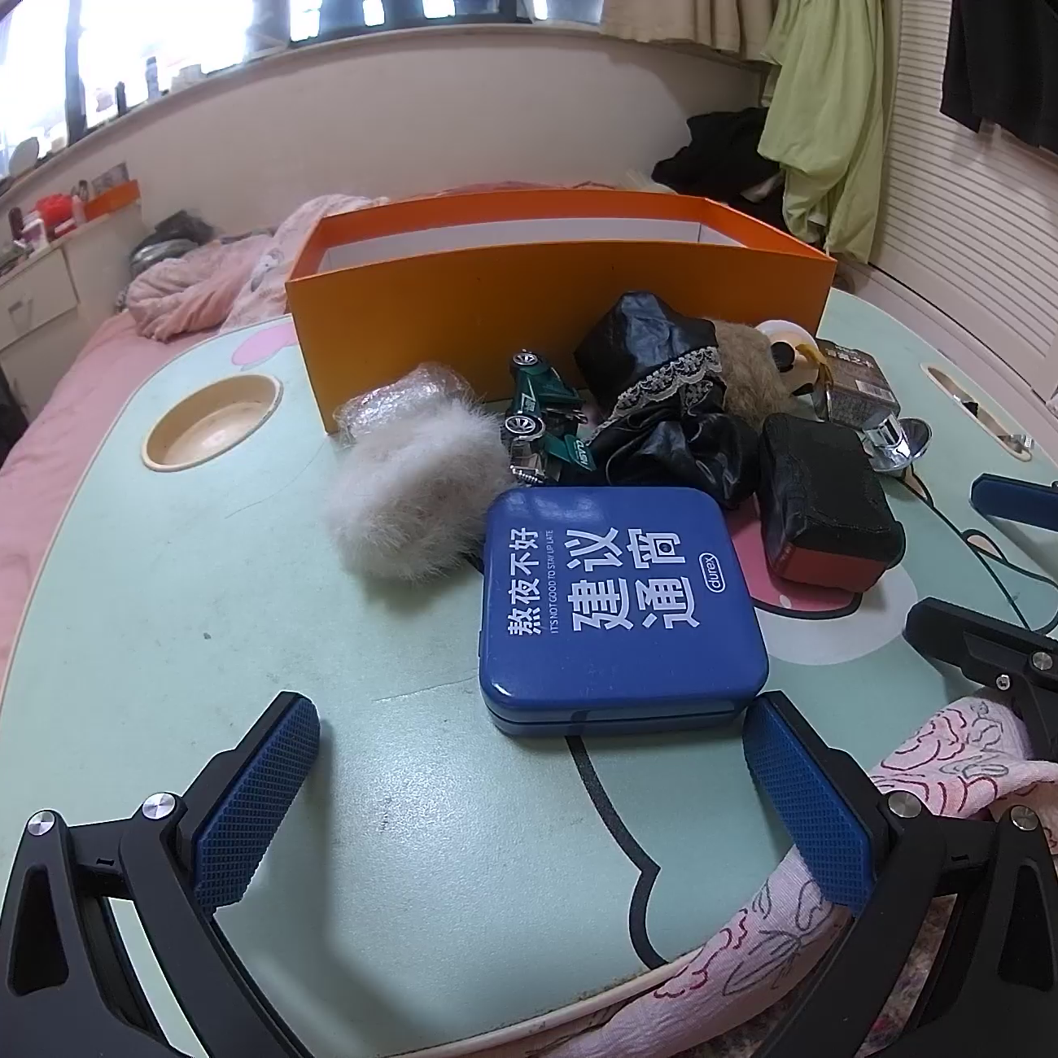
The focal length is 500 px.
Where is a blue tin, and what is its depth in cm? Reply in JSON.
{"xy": [618, 603], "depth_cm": 11.4}
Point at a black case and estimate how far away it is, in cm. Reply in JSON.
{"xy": [826, 505], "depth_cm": 12.7}
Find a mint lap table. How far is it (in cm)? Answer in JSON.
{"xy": [150, 619], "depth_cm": 13.2}
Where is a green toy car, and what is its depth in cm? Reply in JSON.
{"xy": [544, 416], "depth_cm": 16.2}
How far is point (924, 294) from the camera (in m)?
0.79
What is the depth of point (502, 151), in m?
1.07
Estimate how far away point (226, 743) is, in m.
0.11
